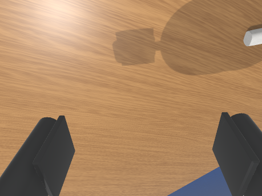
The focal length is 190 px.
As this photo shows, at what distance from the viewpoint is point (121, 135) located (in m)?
0.298

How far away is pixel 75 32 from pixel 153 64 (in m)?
0.082

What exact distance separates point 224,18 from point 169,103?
0.122 meters

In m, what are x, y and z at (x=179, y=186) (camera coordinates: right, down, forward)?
(0.150, 0.273, 0.579)

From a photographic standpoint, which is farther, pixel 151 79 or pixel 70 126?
pixel 70 126

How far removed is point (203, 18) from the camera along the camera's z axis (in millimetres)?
163

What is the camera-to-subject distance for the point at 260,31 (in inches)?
6.79

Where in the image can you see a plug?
(261, 36)

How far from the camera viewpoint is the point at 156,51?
18.4 centimetres

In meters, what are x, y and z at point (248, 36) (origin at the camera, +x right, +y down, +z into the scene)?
(0.113, -0.059, 0.178)

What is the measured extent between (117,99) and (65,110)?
0.217 feet

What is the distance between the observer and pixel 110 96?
8.83 inches

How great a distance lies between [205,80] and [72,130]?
0.191 meters

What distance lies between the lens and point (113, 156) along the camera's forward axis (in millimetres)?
353

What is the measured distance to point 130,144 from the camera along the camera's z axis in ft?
1.069

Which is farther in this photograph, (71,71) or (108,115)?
(108,115)

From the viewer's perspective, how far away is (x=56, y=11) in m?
0.143
